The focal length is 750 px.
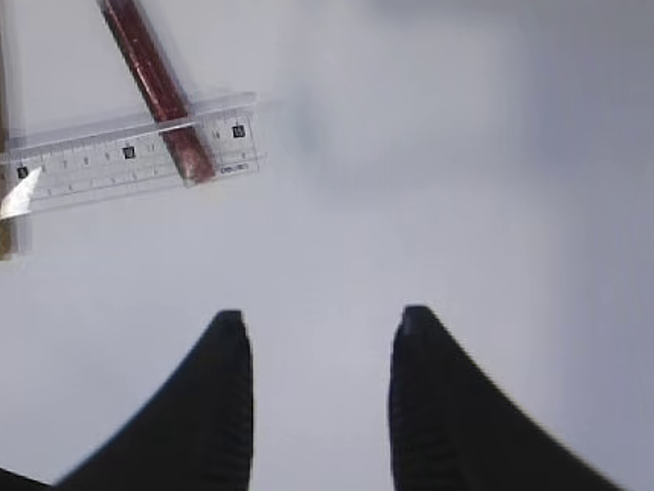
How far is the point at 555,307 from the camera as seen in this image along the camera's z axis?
1.069 feet

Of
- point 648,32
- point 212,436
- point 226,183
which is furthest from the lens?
point 226,183

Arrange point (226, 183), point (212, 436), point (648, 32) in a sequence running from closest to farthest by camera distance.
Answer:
point (212, 436) < point (648, 32) < point (226, 183)

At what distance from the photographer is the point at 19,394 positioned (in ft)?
1.218

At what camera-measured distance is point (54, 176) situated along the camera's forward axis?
345 millimetres

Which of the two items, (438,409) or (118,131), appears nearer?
(438,409)

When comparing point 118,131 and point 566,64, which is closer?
point 566,64

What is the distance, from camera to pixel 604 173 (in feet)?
1.021

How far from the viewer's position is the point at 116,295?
0.353 meters

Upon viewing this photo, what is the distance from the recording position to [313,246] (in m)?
0.335

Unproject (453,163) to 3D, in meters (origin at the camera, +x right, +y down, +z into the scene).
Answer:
(0.054, -0.035, 0.319)

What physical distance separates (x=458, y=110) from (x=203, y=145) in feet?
0.368

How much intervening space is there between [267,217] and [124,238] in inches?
2.70

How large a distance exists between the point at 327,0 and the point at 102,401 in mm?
214

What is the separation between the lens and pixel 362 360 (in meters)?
0.343

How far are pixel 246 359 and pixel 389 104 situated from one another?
0.750ft

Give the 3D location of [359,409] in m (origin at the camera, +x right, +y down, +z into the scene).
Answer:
(0.014, 0.074, 0.348)

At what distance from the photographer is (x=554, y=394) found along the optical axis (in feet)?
1.096

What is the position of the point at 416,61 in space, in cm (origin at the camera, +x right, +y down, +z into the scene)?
(3.8, -7.8, 31.2)

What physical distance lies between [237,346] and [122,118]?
0.256m

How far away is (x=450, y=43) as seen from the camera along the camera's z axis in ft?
1.012

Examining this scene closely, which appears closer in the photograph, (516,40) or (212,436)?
(212,436)

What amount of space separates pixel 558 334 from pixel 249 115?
0.540 ft
